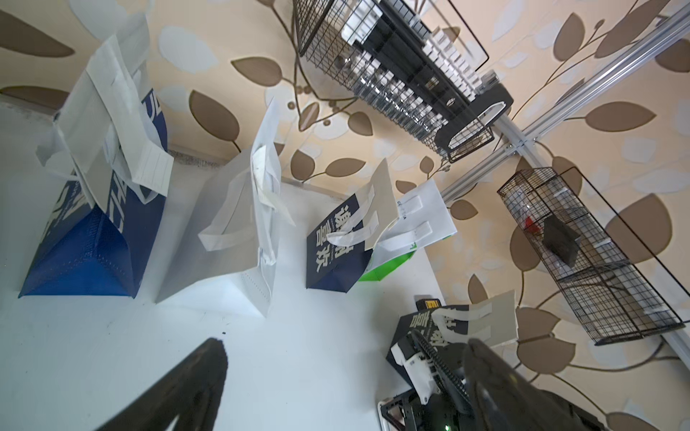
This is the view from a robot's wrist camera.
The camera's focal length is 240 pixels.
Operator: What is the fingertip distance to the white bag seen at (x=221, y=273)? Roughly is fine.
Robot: 23 cm
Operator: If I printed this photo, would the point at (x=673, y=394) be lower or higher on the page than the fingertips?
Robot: lower
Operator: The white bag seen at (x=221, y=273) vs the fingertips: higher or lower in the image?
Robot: higher
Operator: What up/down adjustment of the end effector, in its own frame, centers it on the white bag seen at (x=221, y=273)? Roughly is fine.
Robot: down by 9 cm
